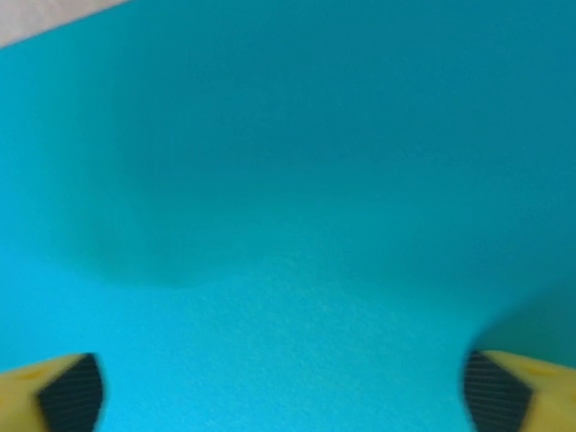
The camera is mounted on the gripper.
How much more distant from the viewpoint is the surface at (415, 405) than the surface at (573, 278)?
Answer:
about 0.023 m
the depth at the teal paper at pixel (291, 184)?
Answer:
about 0.086 m
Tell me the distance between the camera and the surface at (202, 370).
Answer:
about 0.117 m
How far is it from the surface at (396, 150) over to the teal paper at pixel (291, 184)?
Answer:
about 0.023 m
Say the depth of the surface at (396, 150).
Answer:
about 0.078 m
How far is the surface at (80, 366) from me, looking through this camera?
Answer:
about 0.083 m
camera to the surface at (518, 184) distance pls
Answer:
about 0.075 m
